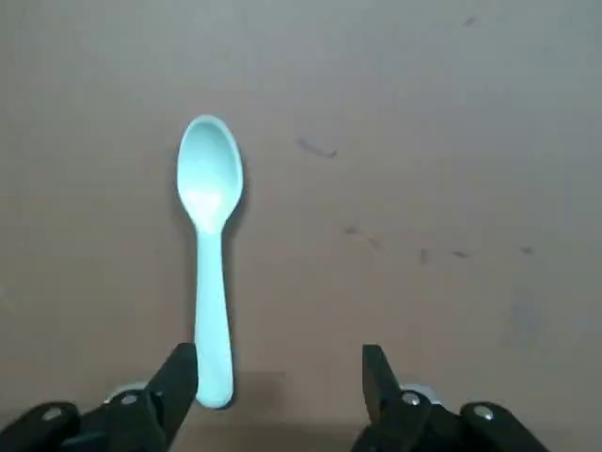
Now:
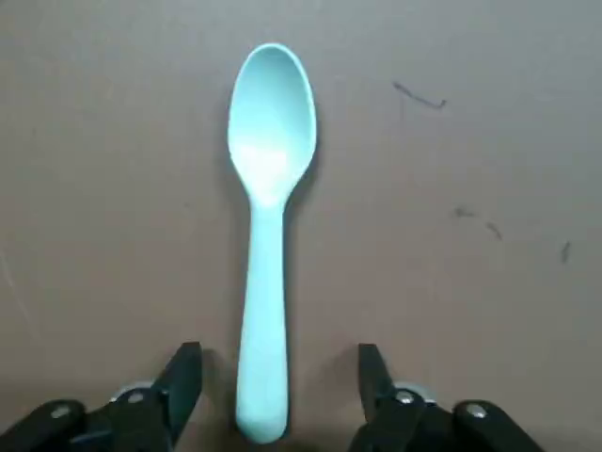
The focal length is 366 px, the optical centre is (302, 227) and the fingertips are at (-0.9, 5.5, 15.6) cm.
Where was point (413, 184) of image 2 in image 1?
[315, 211]
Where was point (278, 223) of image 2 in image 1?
[217, 245]
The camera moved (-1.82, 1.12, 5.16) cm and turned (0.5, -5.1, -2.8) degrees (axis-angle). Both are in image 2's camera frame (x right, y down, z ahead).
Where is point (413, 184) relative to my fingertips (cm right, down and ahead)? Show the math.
In image 1: (315, 211)
Lens distortion: small
With the camera's turn undone = (315, 211) rotated by (-0.5, 5.1, 2.8) degrees = (348, 216)
Shift in x = 348 − 413 = -65 px
Pixels from centre = 348 − 302 = 46 px
Depth = (focal length × move right − pixels from centre × move ahead) ÷ shift = (366 × (-1.82) − 46 × 5.16) ÷ (-65) = (-666.12 − 237.36) ÷ (-65) = -903.48 ÷ (-65) = 13.9 cm
Right of the camera = (x − centre x) × depth ÷ focal length = (413 − 302) × 13.9 ÷ 366 = 4.2 cm
Down from the camera = (y − centre y) × depth ÷ focal length = (184 − 227) × 13.9 ÷ 366 = -1.6 cm
From the fingertips = (right, down, depth) − fingertips = (4.2, -1.6, 13.9) − (-0.9, 5.5, 15.6) = (5.1, -7.1, -1.7) cm
Would the fingertips close on that exact spot? no
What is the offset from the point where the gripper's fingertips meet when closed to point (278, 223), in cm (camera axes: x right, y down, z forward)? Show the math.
In image 1: (217, 245)
Lens distortion: small
With the camera's turn undone = (217, 245) rotated by (-0.5, 5.1, 2.8) degrees = (250, 245)
Shift in x = 250 − 278 = -28 px
Pixels from centre = 250 − 302 = -52 px
Depth = (focal length × move right − pixels from centre × move ahead) ÷ shift = (366 × (-1.82) − (-52) × 5.16) ÷ (-28) = (-666.12 − (-268.32)) ÷ (-28) = -397.8 ÷ (-28) = 14.2 cm
Right of the camera = (x − centre x) × depth ÷ focal length = (278 − 302) × 14.2 ÷ 366 = -0.9 cm
Down from the camera = (y − centre y) × depth ÷ focal length = (223 − 227) × 14.2 ÷ 366 = -0.2 cm
From the fingertips = (right, down, depth) − fingertips = (-0.9, -0.2, 14.2) − (-0.9, 5.5, 15.6) = (0.0, -5.7, -1.4) cm
Would the fingertips close on that exact spot? no
